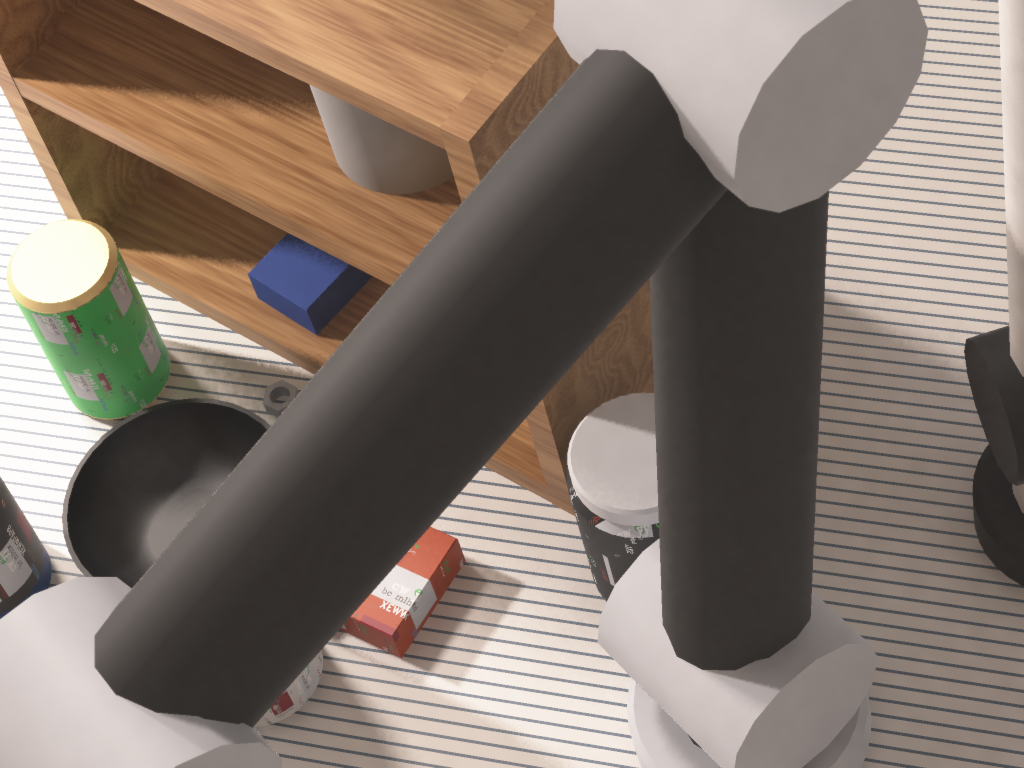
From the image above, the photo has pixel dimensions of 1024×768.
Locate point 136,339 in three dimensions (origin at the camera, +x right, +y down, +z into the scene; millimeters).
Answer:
(-221, -26, 1579)

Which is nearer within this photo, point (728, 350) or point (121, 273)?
point (728, 350)

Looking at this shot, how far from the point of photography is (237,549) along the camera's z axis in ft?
3.442

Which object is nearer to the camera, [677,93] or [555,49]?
[677,93]

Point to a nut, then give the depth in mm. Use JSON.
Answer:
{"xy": [276, 393], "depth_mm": 1609}

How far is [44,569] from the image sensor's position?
1.559m

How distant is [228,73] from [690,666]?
1.456 ft

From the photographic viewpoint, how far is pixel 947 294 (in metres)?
1.574

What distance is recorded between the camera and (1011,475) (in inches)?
53.95

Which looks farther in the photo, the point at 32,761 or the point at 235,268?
the point at 235,268

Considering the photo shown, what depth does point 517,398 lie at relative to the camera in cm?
103.6

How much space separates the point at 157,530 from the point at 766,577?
0.454 metres

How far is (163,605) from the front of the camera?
106.2cm

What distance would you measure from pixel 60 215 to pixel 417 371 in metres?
0.745

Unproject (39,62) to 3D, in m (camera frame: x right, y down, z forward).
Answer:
(-0.272, -0.185, 1.546)

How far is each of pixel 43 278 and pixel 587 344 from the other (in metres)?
0.576

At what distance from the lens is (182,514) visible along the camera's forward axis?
1574mm

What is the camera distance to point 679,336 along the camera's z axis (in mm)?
1128
